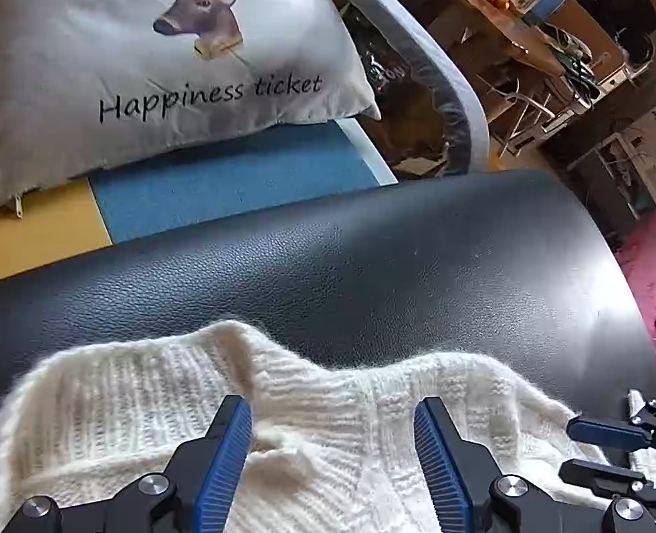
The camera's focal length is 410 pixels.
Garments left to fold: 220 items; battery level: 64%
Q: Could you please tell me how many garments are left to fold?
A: There are 220 garments left to fold.
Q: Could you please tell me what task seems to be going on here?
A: Grippers seem to be handling a white knitted garment, perhaps to fold or arrange it.
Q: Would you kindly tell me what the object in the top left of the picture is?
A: A pale cushion with printed text and an animal picture.
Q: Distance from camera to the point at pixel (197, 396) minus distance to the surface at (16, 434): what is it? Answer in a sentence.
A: The difference in camera distance, the point at pixel (197, 396) minus the surface at (16, 434), is 4.1 cm.
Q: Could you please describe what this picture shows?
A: A white knitted garment lies on a black leather-like surface with dark gripper fingers in front of it, while a printed cushion and a cluttered room can be seen behind.
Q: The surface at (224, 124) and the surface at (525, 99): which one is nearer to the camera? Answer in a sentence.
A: Of the surface at (525, 99) and the surface at (224, 124), the one nearer the lens is the surface at (224, 124).
